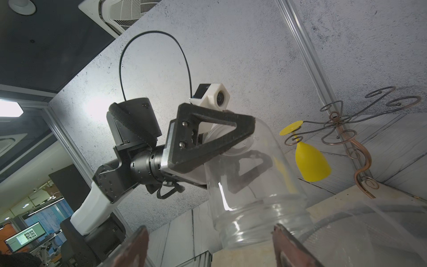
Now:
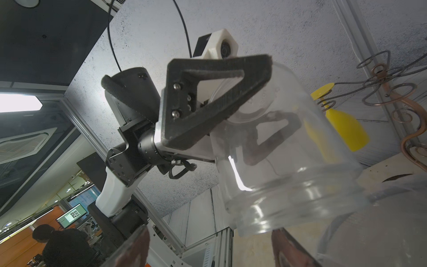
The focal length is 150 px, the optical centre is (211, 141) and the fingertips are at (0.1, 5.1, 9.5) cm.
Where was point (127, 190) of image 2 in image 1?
[110, 207]
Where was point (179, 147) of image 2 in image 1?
[181, 171]
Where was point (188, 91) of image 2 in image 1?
[192, 128]
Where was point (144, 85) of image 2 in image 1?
[146, 113]
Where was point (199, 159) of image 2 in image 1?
[190, 182]
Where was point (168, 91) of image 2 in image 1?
[177, 126]
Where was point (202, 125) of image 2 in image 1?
[202, 156]
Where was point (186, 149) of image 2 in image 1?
[185, 173]
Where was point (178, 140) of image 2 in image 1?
[182, 165]
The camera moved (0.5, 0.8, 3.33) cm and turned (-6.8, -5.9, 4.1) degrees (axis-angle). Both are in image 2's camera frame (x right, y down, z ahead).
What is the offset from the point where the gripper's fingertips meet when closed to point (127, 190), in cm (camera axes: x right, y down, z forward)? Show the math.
In image 1: (110, 207)
Lens distortion: small, but non-square pixels can throw off triangulation
Estimated depth ≈ 29.0 cm
Right of the camera ≈ -16.3 cm
Down from the camera ≈ 8.7 cm
From the fingertips = (right, down, depth) - fingertips = (-16.3, 8.7, 29.0) - (0.1, 5.1, 9.5) = (-16.4, 3.6, 19.5) cm
Between the fingers? no
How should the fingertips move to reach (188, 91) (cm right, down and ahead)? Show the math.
In image 1: (192, 128)
Lens distortion: small, but non-square pixels can throw off triangulation
Estimated depth ≈ 10.8 cm
Right of the camera ≈ -1.6 cm
Down from the camera ≈ -3.4 cm
From the fingertips = (right, down, depth) - fingertips = (-1.6, -3.4, 10.8) - (0.1, 5.1, 9.5) = (-1.7, -8.5, 1.3) cm
Between the fingers? no
